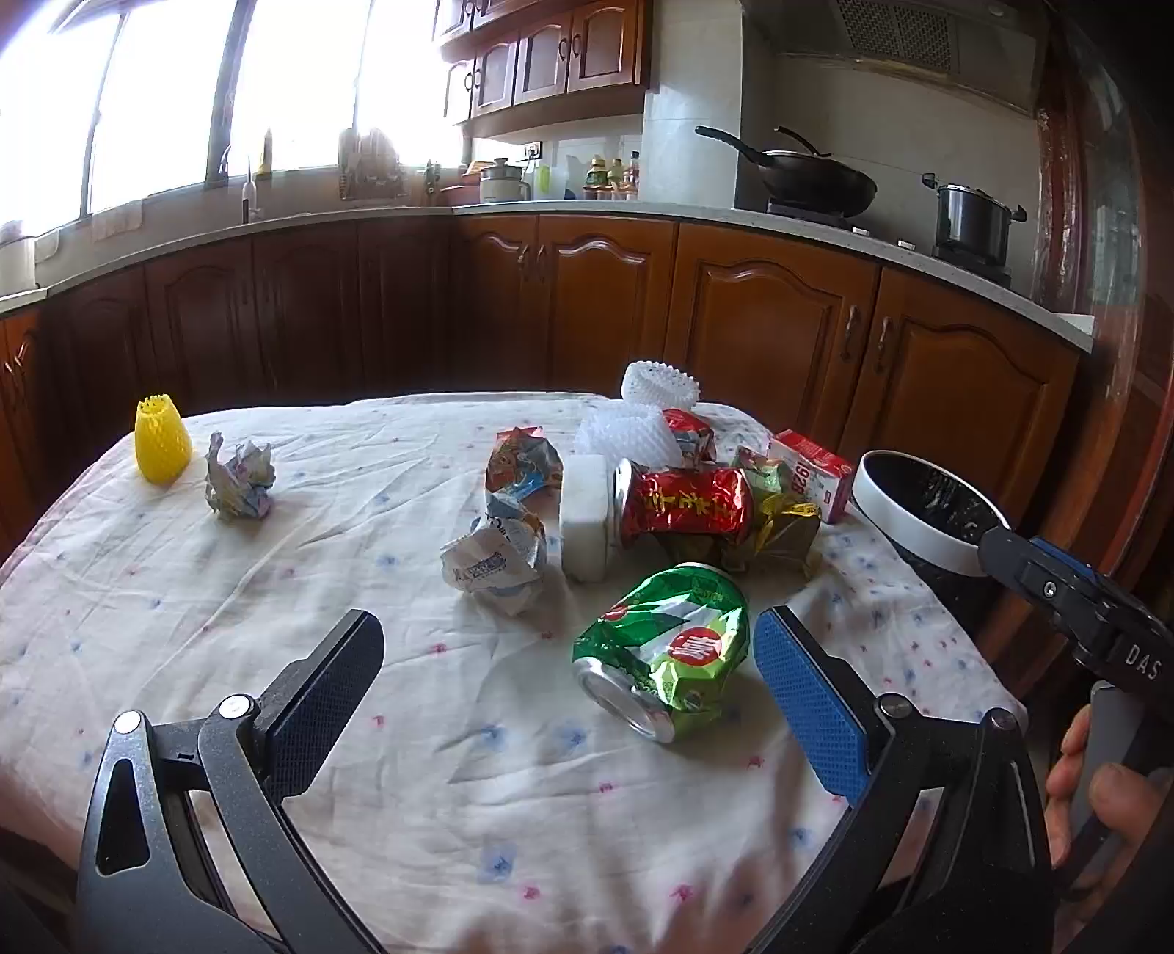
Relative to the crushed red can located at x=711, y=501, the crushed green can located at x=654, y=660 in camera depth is closer.
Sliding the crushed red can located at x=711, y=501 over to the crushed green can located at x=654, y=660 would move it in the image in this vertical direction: down.
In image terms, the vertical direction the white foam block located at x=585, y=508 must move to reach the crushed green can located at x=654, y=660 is down.
